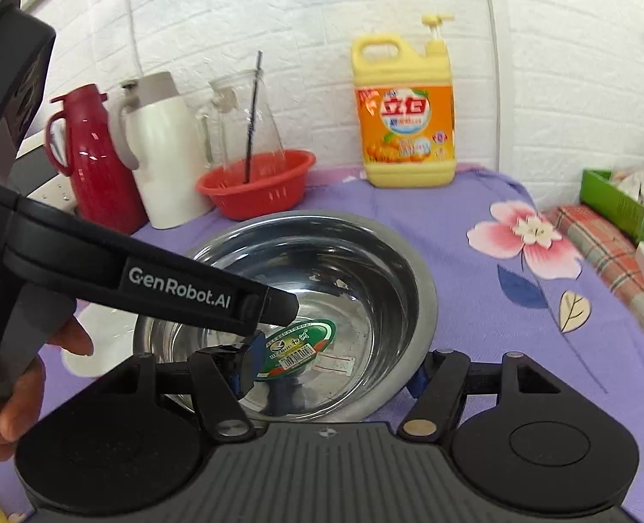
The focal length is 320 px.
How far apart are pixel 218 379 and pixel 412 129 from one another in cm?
42.8

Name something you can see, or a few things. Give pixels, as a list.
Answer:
- green sticker (301, 346)

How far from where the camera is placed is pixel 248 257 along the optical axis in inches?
7.14

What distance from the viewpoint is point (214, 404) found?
0.065 m

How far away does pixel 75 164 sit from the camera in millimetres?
429

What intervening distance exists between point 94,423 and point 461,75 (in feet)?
2.004

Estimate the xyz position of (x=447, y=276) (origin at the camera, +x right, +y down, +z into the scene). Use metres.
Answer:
(0.115, 0.014, 0.278)

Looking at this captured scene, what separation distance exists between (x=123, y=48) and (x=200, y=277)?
0.678 m

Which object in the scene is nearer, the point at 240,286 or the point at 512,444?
the point at 512,444

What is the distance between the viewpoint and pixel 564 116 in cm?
44.7

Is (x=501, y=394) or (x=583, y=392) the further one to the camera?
(x=583, y=392)

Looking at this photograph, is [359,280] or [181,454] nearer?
[181,454]

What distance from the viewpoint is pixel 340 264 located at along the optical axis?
0.170m

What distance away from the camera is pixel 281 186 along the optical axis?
42.2 cm

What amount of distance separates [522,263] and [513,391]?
252 mm

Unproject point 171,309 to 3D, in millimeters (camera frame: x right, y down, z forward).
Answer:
(-41, 13, 80)

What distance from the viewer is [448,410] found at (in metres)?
0.061

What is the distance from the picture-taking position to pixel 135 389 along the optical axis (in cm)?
7.5
